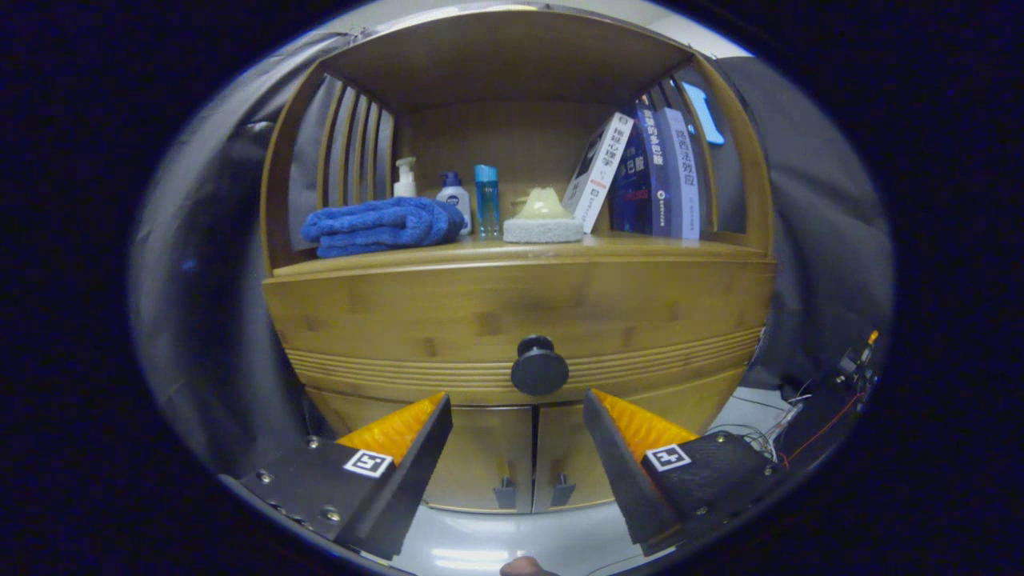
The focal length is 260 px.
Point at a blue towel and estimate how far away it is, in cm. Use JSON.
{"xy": [375, 226], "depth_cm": 22.9}
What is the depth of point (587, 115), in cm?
44.1
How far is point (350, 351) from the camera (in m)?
0.204
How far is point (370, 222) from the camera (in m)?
0.224
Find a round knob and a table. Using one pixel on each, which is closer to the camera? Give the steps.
Round knob: at (539, 365), depth ≈ 16.7 cm
Table: at (640, 244), depth ≈ 20.6 cm
Depths: 16.7 < 20.6
Answer: round knob
